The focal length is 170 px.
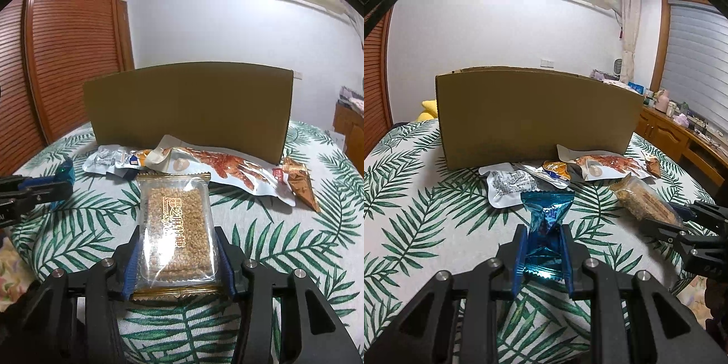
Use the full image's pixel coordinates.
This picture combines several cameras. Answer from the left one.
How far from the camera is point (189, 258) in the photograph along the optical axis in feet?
0.301

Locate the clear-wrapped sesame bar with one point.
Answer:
[177,224]

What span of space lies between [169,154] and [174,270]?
134 mm

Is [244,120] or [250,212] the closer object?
[250,212]

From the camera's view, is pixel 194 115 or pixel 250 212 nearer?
pixel 250 212

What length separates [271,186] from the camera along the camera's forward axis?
0.153 meters

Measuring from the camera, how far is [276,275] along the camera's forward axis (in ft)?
0.214

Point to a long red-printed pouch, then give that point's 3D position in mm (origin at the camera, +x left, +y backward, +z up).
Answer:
(225, 168), at (-45, -177, 14)

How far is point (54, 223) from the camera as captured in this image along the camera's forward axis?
145 millimetres

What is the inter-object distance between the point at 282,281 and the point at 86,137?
42.7cm

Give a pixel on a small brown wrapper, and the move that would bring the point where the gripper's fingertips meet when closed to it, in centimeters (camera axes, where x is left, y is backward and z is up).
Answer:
[301,182], offset (-11.4, -0.6, 3.9)

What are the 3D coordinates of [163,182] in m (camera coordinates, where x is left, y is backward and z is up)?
(0.015, -0.135, 0.000)

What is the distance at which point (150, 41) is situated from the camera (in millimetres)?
1590

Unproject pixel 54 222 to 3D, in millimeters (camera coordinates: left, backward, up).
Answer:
(139, -146, -43)

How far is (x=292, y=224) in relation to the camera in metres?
0.128

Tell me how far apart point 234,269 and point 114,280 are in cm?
5.7

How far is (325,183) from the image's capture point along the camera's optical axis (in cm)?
16.5

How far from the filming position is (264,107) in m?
0.165

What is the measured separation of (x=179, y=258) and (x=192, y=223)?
26 mm

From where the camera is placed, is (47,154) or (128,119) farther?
(47,154)
